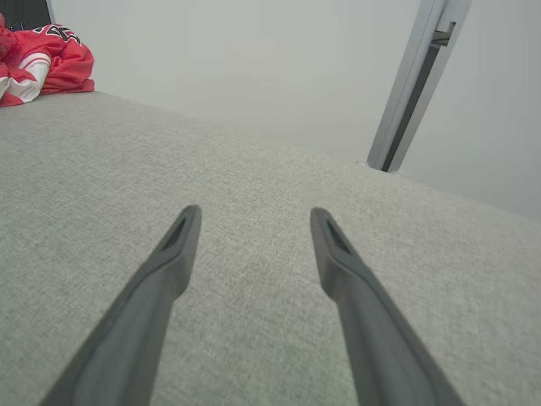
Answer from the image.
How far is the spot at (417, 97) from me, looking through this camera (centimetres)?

Roughly 48.5 centimetres.

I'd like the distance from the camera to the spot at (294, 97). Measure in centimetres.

It's 56.9 centimetres away.

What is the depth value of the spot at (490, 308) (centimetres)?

Close to 14.3 centimetres.

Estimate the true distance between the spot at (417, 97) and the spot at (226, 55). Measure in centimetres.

39.0 centimetres or so.

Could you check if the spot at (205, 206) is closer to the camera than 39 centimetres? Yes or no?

yes

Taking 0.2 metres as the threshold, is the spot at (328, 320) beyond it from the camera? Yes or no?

no

